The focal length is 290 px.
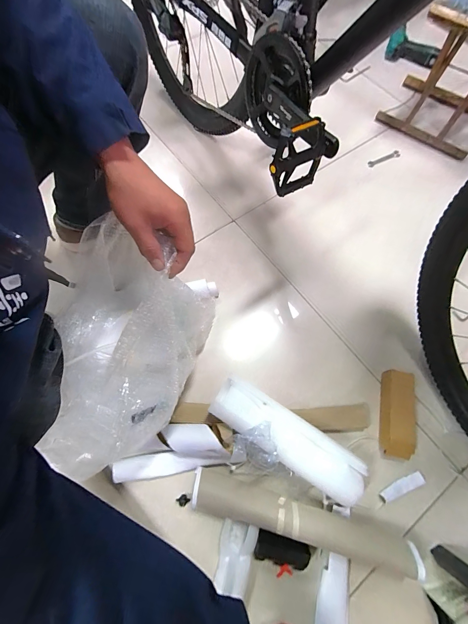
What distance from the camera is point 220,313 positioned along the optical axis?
0.714 meters

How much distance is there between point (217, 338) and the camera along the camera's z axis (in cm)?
69.3

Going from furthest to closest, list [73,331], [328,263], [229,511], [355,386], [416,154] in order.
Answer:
[416,154] → [328,263] → [355,386] → [229,511] → [73,331]

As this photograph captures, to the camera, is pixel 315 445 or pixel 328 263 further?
pixel 328 263

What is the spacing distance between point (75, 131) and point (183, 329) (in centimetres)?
33.1

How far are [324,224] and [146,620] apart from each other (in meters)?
0.836

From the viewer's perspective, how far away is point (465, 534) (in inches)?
21.28

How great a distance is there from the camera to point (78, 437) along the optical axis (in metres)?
0.376

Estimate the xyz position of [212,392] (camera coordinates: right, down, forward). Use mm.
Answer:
(-48, 173, 625)

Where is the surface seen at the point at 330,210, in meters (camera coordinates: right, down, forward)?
(0.278, -0.293, 0.835)

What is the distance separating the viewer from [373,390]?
64.8cm

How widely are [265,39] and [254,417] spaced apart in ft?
2.110

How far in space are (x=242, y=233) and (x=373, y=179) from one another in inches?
17.58

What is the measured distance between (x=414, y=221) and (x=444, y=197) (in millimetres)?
112

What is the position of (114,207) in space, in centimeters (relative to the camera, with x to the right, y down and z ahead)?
(-13.8, -12.1, 33.4)

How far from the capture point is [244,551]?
0.515 metres

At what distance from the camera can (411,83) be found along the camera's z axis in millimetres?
985

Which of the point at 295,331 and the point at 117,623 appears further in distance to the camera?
the point at 295,331

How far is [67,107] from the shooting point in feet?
0.966

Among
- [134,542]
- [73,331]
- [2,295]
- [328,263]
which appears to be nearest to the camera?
[2,295]

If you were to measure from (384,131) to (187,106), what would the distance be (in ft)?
2.065

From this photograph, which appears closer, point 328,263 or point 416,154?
point 328,263

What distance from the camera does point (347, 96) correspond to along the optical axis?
969mm
